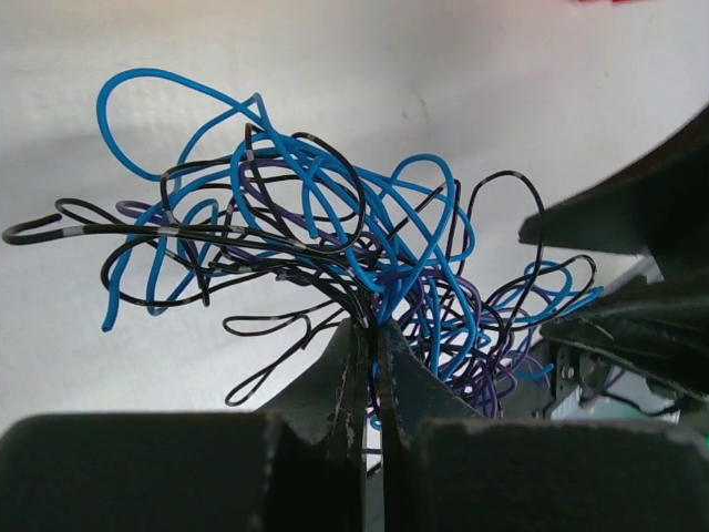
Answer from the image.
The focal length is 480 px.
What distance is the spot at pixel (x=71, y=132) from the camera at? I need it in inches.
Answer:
7
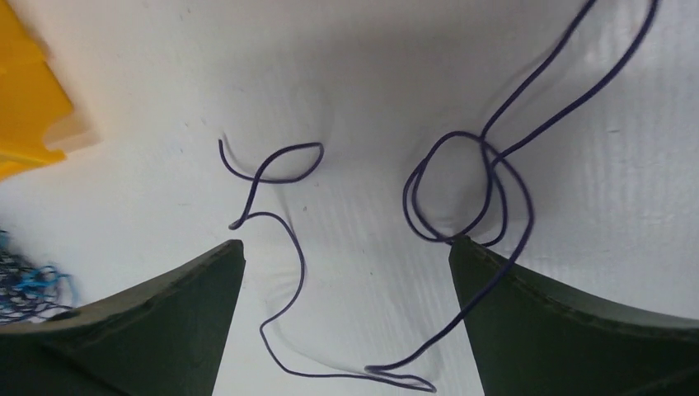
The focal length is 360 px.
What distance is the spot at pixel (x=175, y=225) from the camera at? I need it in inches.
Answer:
9
